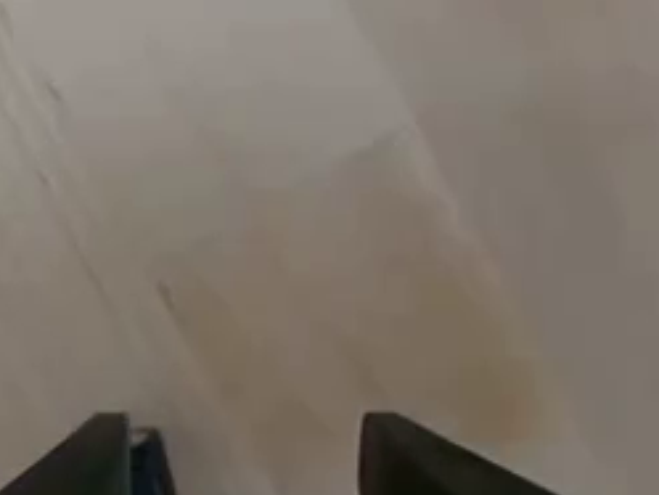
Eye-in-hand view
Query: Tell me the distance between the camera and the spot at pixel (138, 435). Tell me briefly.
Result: 0.133 meters or so.
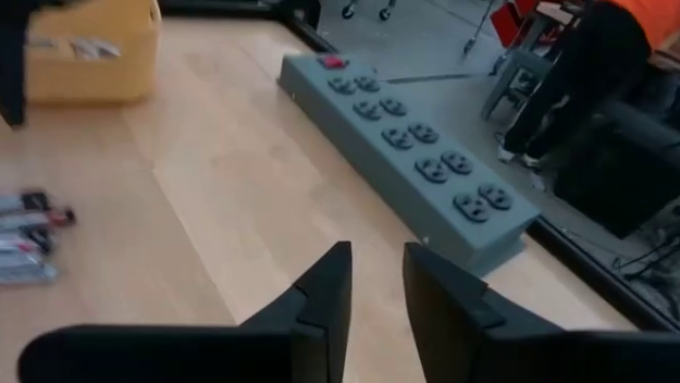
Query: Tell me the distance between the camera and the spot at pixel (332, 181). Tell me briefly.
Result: 0.349 meters or so.
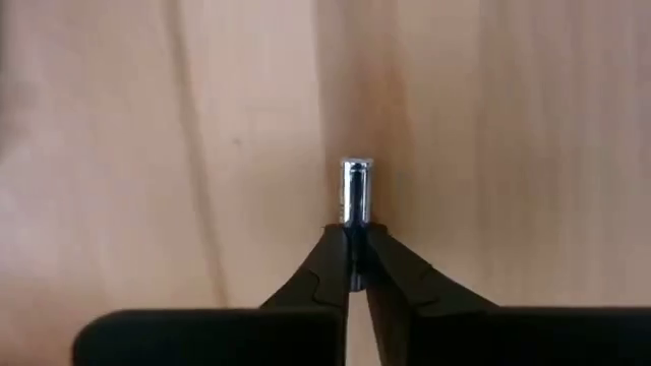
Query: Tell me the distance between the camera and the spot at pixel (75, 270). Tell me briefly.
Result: 0.126 meters or so.
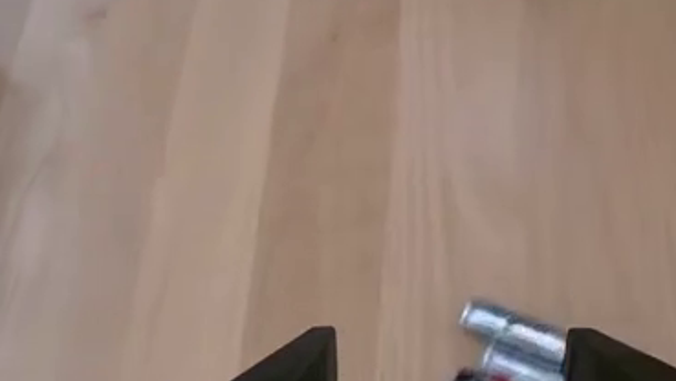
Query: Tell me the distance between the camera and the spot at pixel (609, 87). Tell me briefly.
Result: 0.192 meters or so.
